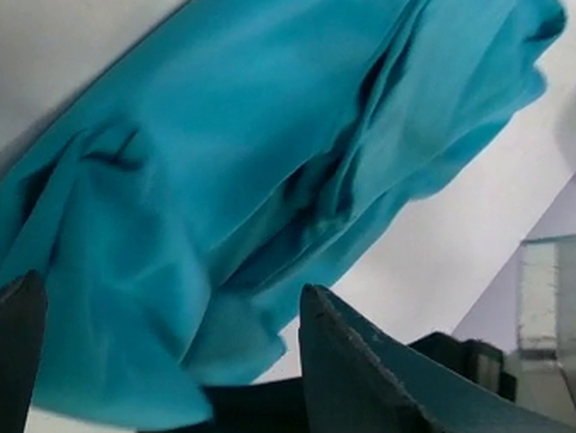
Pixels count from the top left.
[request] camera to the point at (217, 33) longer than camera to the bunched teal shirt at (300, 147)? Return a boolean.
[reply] false
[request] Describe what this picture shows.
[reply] A crumpled teal cloth lies on a pale surface, with dark gripper parts at the bottom edge and a blurry, light-coloured object at the right.
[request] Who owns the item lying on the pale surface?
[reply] The photo can't tell me that.
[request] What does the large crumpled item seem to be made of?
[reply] Soft fabric
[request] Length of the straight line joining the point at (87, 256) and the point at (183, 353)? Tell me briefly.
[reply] Somewhere around 7.3 cm.
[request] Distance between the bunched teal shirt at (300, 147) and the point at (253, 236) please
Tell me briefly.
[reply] It's about 5.1 cm.
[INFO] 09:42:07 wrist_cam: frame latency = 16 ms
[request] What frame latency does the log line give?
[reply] 16 ms
